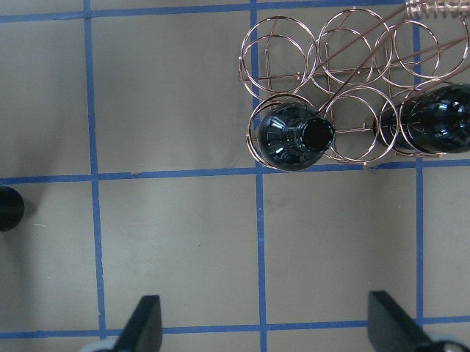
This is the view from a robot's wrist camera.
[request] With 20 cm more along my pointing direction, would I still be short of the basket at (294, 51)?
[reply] yes
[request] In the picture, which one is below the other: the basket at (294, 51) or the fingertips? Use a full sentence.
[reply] The fingertips appear below the basket at (294, 51) in the picture.
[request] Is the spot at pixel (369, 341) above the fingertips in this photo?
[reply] No.
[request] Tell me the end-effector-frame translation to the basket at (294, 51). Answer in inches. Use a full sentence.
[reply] The fingertips will meet the basket at (294, 51) after a gripper-frame move of 2.8 in to the right, 8.2 in up and 14.0 in forward.
